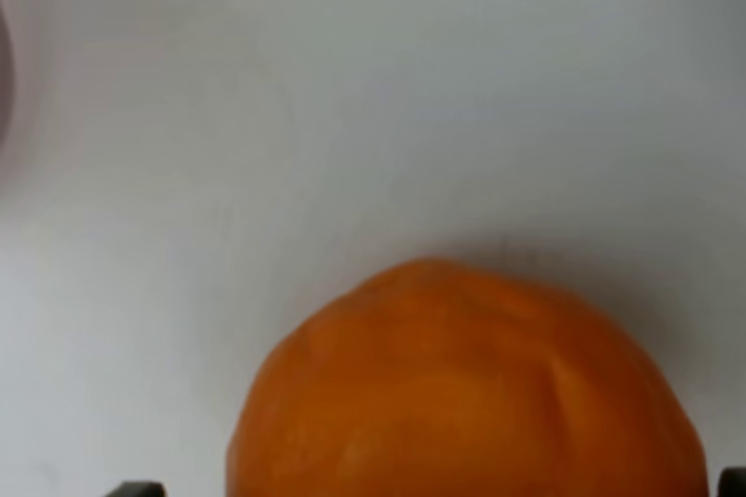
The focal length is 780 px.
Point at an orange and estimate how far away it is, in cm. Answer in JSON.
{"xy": [459, 448], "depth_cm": 10.3}
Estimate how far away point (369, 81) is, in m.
0.141
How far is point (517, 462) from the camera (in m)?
0.103
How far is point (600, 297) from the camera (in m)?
0.151
